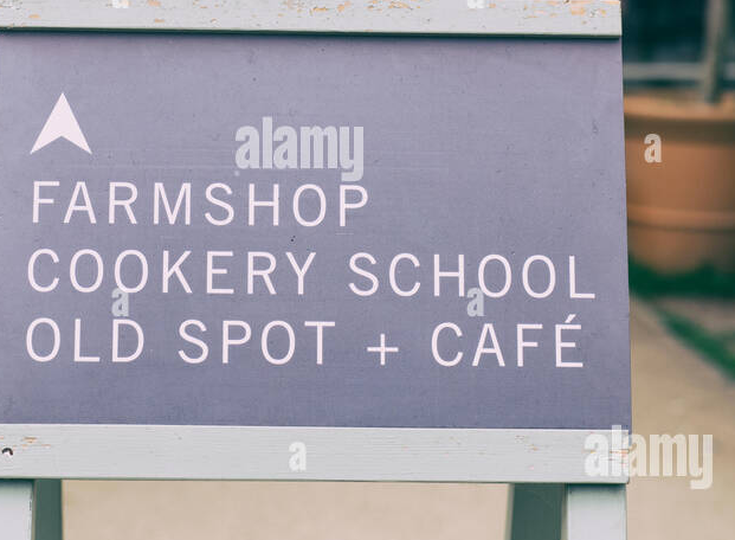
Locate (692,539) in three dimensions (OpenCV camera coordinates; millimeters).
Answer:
(832, 689, 4445)

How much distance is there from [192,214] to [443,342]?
1.22ft

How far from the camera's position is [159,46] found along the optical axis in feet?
7.46

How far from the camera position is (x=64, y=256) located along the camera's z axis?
7.36 ft

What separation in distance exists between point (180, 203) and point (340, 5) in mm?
341

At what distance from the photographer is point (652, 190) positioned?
8145 millimetres

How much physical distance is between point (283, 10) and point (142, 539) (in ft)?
7.82

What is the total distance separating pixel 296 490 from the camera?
4843mm

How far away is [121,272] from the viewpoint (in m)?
2.25

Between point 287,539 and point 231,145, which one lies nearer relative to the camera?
point 231,145

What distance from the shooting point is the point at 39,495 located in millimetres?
2421

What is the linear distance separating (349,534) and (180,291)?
2.32 meters

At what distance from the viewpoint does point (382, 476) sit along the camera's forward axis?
223cm

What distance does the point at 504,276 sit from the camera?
228 centimetres

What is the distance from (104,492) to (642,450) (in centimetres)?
166

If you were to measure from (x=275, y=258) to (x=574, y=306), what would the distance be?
402mm

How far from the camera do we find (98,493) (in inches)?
188

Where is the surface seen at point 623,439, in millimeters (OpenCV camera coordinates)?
(334, 222, 2265)

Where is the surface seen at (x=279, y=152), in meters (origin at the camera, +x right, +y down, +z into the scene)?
(-0.12, -0.16, 2.28)
